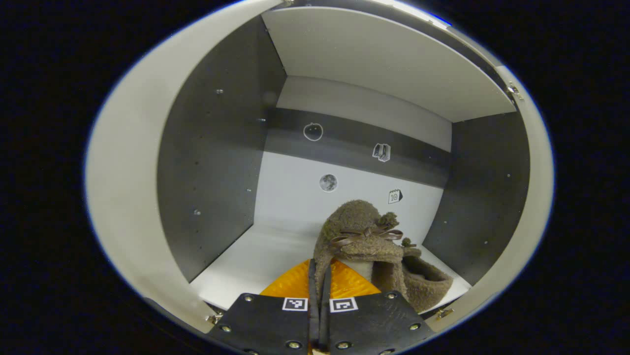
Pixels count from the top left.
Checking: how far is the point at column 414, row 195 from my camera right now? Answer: 34.5 centimeters
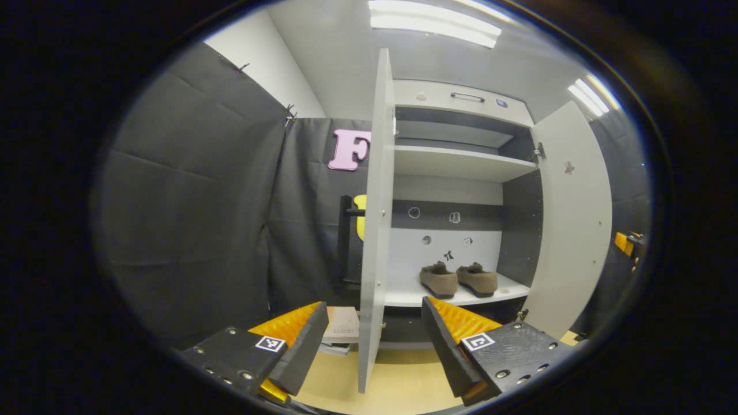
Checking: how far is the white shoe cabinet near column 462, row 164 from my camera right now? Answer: 52.8 centimeters
